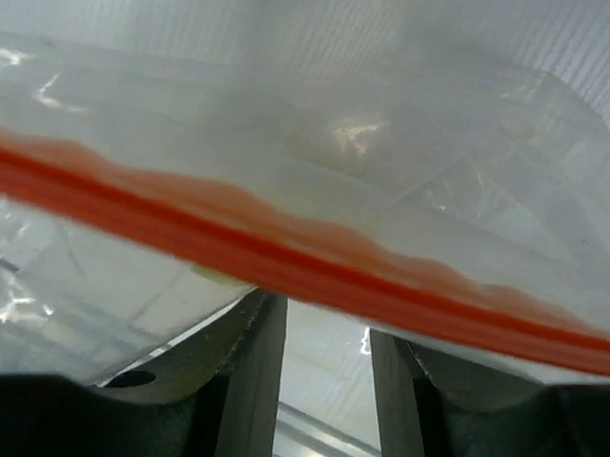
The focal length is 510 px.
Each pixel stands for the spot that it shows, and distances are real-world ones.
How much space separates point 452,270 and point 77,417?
22.2 centimetres

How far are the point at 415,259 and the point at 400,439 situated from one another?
153 mm

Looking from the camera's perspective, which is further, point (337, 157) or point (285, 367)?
point (285, 367)

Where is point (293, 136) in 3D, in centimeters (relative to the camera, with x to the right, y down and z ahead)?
(-0.5, -4.3, 23.3)

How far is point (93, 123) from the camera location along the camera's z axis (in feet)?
0.831

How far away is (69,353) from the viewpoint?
1.073 feet

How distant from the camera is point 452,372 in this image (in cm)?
7.7

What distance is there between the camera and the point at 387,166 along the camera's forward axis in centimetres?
22.5

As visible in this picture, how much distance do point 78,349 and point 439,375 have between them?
0.300 meters

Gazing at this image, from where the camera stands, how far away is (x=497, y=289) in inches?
9.57

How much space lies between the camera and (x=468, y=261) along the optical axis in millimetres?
239

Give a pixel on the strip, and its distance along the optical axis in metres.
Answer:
(313,262), 0.249 metres

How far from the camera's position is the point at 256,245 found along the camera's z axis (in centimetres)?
25.2

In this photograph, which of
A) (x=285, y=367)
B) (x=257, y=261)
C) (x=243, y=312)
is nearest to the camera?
(x=243, y=312)

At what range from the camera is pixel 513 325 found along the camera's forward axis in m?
0.246

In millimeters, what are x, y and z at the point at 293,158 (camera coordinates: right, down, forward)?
(-5, -33, 237)

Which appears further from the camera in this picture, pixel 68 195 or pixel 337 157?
pixel 68 195

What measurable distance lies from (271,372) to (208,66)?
14.9 centimetres
